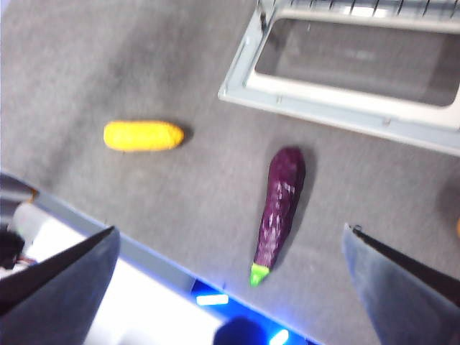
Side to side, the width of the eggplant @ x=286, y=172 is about 3.5 cm.
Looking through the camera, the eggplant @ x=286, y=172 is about 36.5 cm away.
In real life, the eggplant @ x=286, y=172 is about 14.8 cm long.
